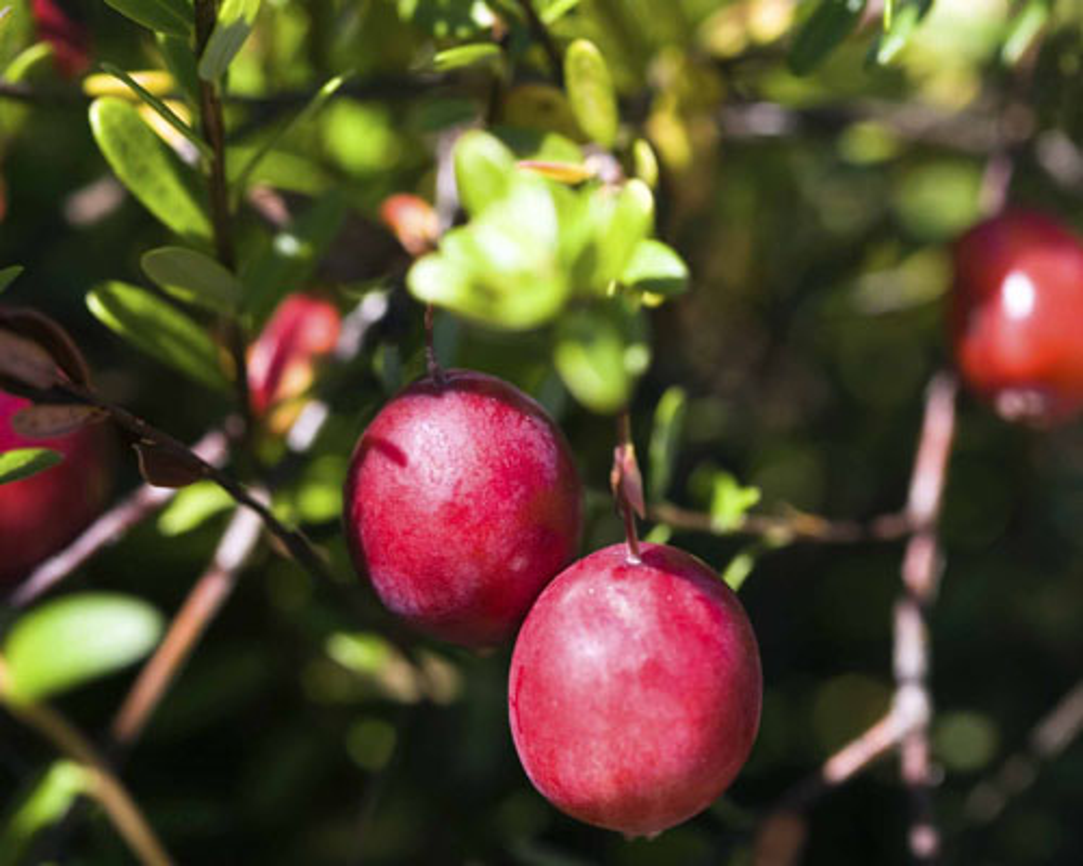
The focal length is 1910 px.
between the green leaf @ (499, 263) and the small oval leaf @ (148, 167) which is further from camera -> The small oval leaf
Is the red cranberry @ (635, 689)'s width under 3 centimeters? (Y/N) -> Y
gripper aperture needed for the small oval leaf @ (148, 167)? -> 0.4 centimeters
How long would the sunlit leaf @ (159, 330) be if I held it up to a ruler? -> 1.1 centimeters
From where this photo was taken, how far away is the sunlit leaf @ (159, 330)? -> 13.0 centimeters
Estimate the sunlit leaf @ (159, 330)'s real width, not how big it looks in the image. -> 0.4 centimeters
Q: distance between the twig @ (917, 611) and the berry stem @ (627, 481)? -> 4.6 centimeters
distance from the green leaf @ (499, 263) to the sunlit leaf @ (159, 330)? -> 4.1 centimeters
